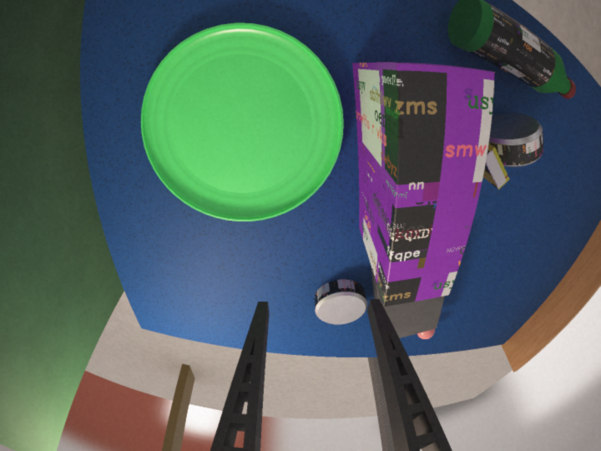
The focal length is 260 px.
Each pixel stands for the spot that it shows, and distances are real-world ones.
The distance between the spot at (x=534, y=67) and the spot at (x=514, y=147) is 9.9 cm.
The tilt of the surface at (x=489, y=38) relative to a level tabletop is 30°.
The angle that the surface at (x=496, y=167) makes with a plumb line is 90°.
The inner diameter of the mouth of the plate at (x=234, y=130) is 22.5 cm.
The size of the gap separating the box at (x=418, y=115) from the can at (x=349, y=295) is 9.5 cm.
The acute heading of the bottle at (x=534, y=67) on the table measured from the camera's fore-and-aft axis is 82°.
